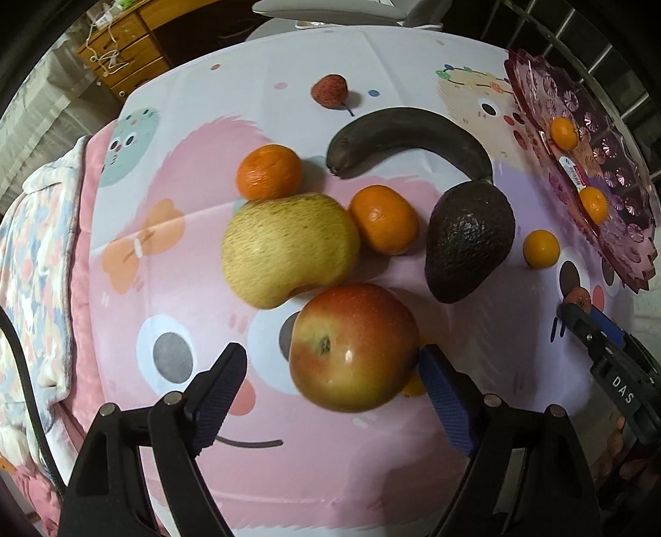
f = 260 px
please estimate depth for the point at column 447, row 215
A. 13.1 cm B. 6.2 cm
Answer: A
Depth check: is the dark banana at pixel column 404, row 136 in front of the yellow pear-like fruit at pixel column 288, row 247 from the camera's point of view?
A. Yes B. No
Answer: B
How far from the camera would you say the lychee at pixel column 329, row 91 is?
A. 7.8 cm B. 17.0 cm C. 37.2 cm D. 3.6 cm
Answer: B
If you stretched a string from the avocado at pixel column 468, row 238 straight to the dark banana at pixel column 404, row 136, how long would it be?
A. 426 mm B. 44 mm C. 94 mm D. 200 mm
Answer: C
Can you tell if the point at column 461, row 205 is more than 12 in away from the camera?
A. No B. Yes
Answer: A
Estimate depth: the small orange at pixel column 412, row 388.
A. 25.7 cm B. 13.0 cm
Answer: B
